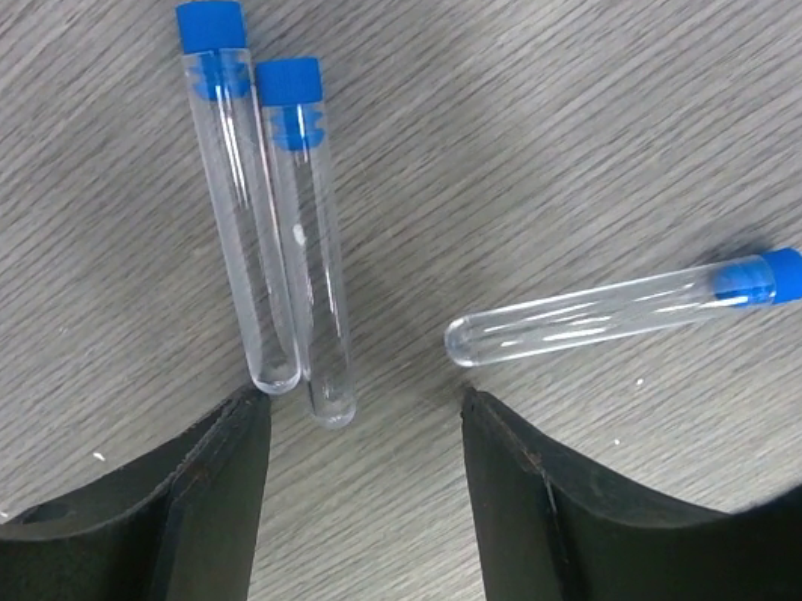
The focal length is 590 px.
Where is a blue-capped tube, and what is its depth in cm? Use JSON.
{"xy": [217, 67], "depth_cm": 11.6}
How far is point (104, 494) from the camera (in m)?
0.081
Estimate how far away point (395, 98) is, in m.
0.127
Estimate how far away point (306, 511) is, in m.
0.166
